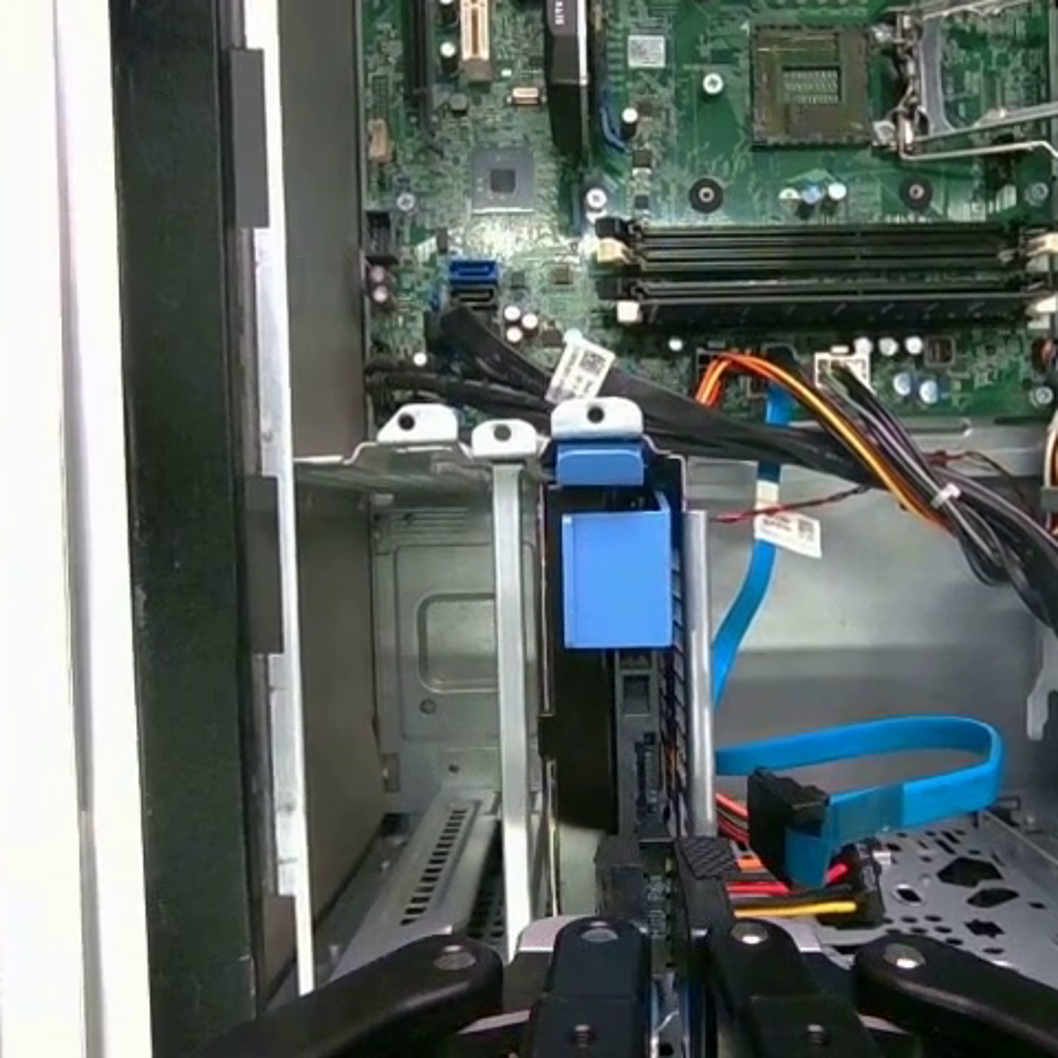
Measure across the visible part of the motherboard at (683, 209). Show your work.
Real size ≈ 24.7 cm
Edge pixels: (366, 209), (1052, 209)
Size in pixels = 1052 - 366 = 686 px
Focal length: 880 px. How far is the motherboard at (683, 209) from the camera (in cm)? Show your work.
Distance from the camera = focal length · real size / size in pixels = 880 · 24.7 / 686 = 31.7 cm
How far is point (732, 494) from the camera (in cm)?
28.4
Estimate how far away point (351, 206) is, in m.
0.291
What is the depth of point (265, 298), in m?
0.159
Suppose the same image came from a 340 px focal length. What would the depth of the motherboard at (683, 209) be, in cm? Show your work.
Distance from the camera = focal length · real size / size in pixels = 340 · 24.7 / 686 = 12.2 cm
